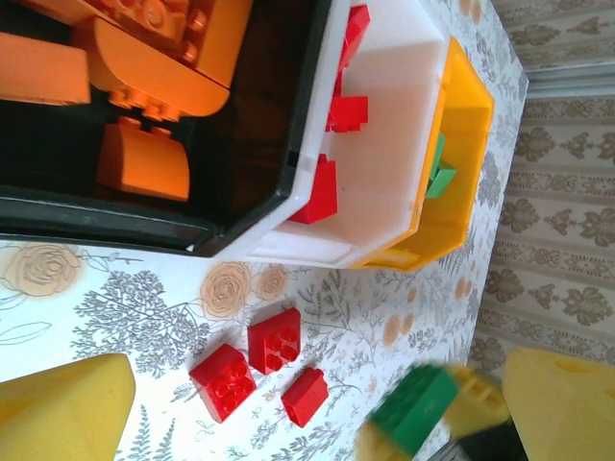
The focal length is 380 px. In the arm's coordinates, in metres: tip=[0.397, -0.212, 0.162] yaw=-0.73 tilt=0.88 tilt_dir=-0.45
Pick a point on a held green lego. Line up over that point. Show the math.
Held green lego: at (414, 408)
Spot straight below the gripper: (97, 260)
Offset right in the picture ≈ 0.122 m
Offset up in the picture ≈ -0.103 m
Picture right, in the arm's axes = (cos(yaw), sin(yaw)) = (cos(-0.73), sin(-0.73)) = (0.745, -0.667)
Picture up, in the arm's axes = (-sin(yaw), cos(yaw)) = (0.667, 0.745)
Move = offset right × picture right + offset up × picture up = 0.122 × (0.745, -0.667) + (-0.103) × (0.667, 0.745) = (0.022, -0.158) m
New position = tip + move = (0.397, -0.212) + (0.022, -0.158) = (0.419, -0.370) m
Distance to move = √(0.022² + (-0.158)²) = 0.160 m
Lined up already (within 0.02 m)? 0.160 ≥ 0.02, so no
